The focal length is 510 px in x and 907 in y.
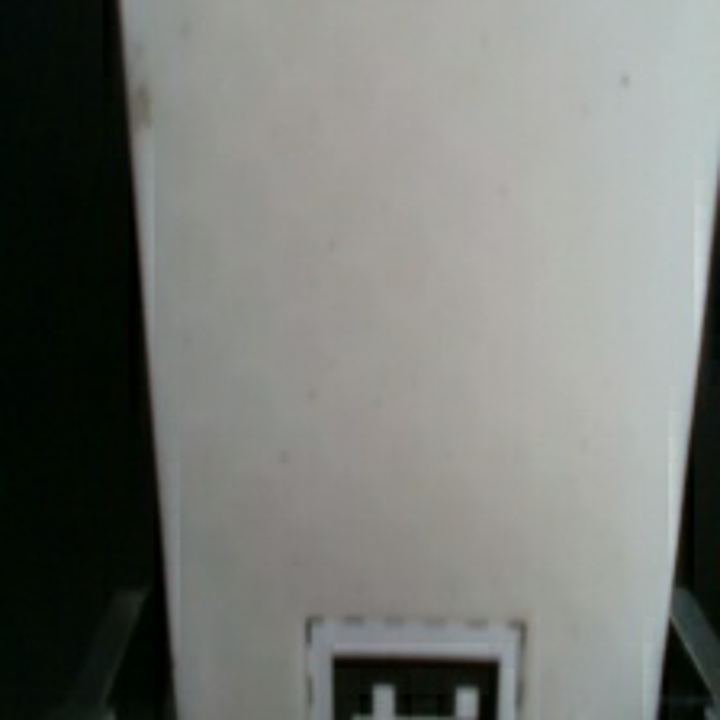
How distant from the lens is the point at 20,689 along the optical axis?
0.239 metres

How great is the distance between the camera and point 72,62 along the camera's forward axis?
201 millimetres

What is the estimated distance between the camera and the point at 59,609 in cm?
23.6

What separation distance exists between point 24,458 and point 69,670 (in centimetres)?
6.2

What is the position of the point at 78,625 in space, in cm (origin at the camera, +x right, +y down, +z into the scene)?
(-13.4, 7.1, 23.9)

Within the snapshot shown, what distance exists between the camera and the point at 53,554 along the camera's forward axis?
231 mm

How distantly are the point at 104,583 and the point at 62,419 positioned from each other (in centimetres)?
4.7

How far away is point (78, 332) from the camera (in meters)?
0.218

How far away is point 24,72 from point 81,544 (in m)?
0.116

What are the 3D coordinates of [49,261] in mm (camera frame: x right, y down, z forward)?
(-131, -22, 212)

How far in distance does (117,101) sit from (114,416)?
0.076 meters

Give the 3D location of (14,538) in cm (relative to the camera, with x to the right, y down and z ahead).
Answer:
(-15.7, 4.6, 22.7)

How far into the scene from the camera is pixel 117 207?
0.696 feet

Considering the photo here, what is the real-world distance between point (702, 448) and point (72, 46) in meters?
0.302

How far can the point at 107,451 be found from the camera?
0.228 m

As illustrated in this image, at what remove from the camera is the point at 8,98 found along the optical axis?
7.86 inches

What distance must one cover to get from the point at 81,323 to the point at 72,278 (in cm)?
1.1

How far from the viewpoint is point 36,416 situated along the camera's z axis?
0.221m
